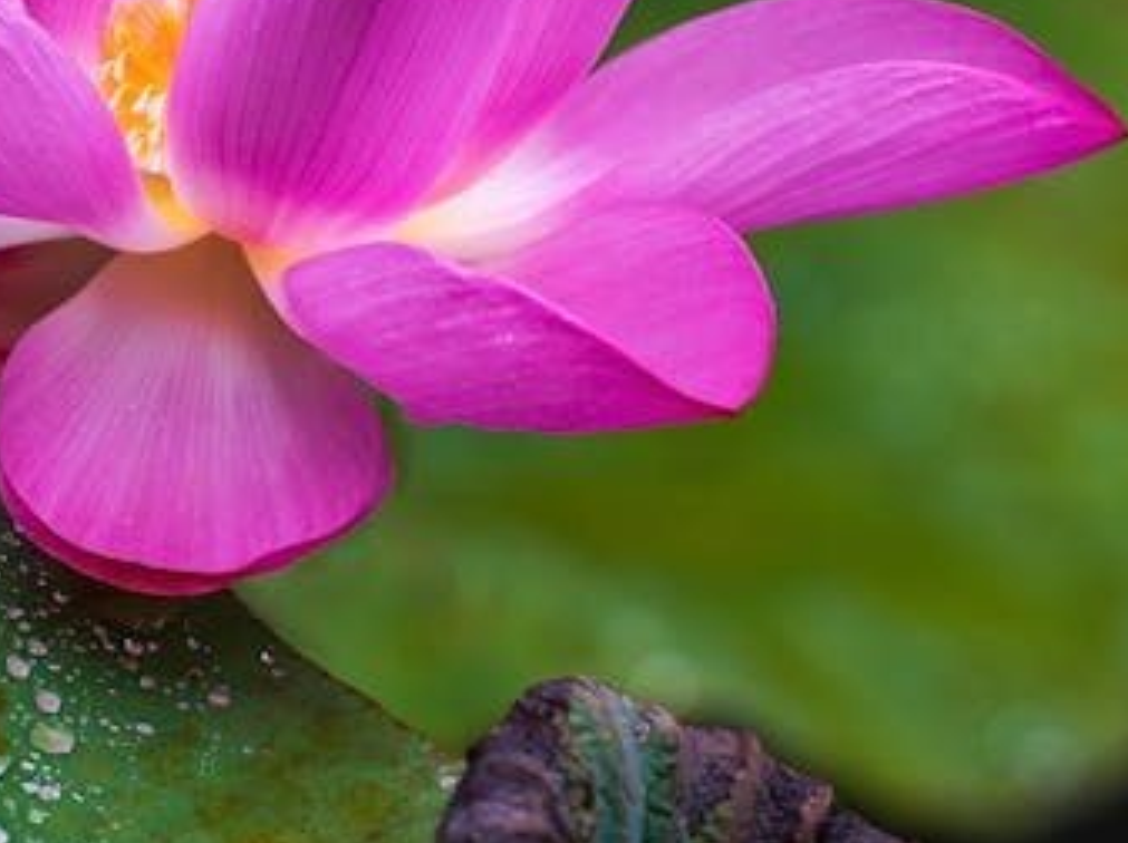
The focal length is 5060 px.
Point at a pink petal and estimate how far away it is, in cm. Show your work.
Pixel: (825, 112)
Endpoints: (543, 125), (1092, 98)
Apparent span = √((1092 − 543)² + (125 − 98)²) = 550 px
Real span ≈ 8.0 cm
Depth = focal length × real span ÷ apparent span = 5060 × 8.0 ÷ 550 = 73.6 cm
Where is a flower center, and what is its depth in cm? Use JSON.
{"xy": [148, 61], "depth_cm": 81.8}
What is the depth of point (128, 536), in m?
0.72
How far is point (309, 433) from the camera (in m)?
0.74
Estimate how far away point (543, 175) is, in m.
0.77
